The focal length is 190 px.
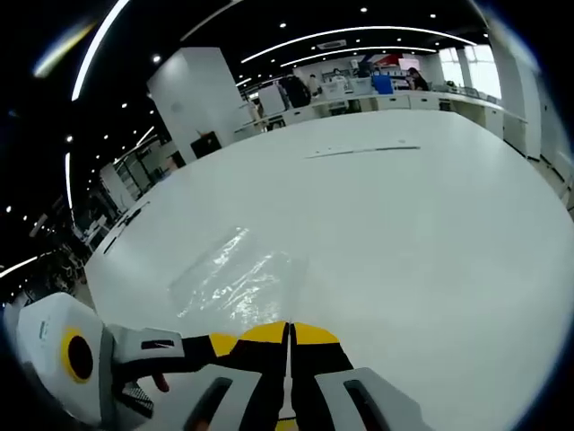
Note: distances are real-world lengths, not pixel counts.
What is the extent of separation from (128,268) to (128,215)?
3.136 ft

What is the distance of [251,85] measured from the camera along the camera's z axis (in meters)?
4.265

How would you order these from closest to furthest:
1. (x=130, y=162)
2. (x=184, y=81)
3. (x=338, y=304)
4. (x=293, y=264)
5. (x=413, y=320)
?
1. (x=413, y=320)
2. (x=338, y=304)
3. (x=293, y=264)
4. (x=184, y=81)
5. (x=130, y=162)

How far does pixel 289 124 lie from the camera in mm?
2026

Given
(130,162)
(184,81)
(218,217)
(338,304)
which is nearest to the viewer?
(338,304)

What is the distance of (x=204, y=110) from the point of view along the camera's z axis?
1.992m

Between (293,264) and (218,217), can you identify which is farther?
(218,217)

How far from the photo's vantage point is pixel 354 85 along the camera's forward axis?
1.676 metres

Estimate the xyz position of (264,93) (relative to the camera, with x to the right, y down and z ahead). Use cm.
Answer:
(-28.4, -160.8, 184.5)

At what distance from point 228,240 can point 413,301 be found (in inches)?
11.12

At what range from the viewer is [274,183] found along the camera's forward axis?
424 millimetres

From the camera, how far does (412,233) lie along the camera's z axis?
196 mm

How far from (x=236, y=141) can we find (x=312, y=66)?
13.479ft

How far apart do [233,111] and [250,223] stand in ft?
8.741

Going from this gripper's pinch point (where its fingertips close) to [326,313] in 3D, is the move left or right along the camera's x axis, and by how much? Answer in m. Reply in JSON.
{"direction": "right", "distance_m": 0.026}

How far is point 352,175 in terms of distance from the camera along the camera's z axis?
0.342m

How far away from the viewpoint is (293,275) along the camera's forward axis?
0.703 ft

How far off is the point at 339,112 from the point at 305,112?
6.937ft

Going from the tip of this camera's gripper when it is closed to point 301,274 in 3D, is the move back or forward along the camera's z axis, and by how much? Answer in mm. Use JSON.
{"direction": "forward", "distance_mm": 84}

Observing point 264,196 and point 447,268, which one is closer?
point 447,268

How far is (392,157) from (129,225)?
1.124 metres

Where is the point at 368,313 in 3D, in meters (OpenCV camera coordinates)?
(0.073, 0.078, 0.150)

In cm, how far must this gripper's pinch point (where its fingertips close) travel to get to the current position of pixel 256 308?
8.7

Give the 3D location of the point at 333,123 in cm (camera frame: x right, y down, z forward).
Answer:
(20.7, -47.8, 75.4)

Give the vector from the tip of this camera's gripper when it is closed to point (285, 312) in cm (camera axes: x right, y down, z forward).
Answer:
(-1.4, 3.0, 5.3)

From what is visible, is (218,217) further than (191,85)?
No

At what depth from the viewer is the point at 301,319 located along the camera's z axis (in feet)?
0.555
